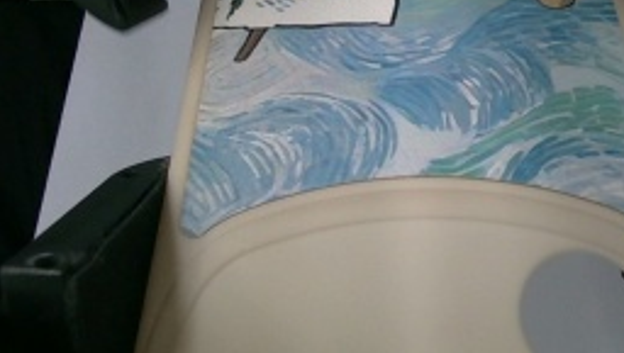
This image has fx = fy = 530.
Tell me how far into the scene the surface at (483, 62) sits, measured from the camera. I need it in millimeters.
79 millimeters.
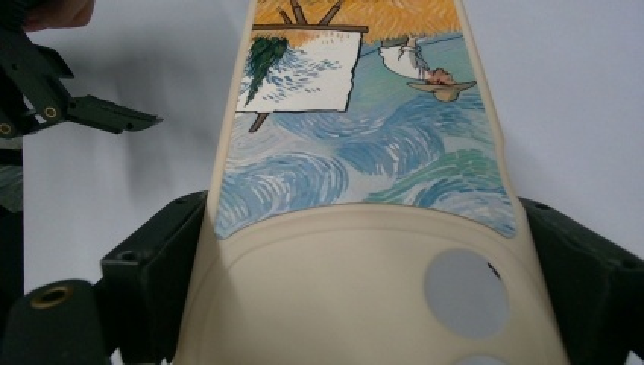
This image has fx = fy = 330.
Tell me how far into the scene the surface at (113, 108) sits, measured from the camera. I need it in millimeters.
170 millimeters.
